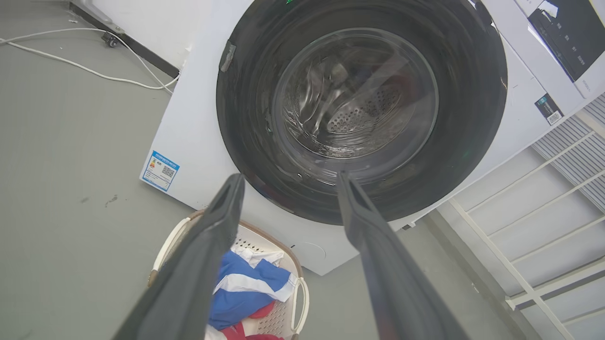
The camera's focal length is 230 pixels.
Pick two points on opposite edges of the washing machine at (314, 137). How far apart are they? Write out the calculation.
Actual span ≈ 78.5 cm
Edges: (155, 137), (540, 137)
Span in pixels = 540 - 155 = 385 px
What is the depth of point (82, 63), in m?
0.76
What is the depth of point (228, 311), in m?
0.44
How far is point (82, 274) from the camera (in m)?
0.42
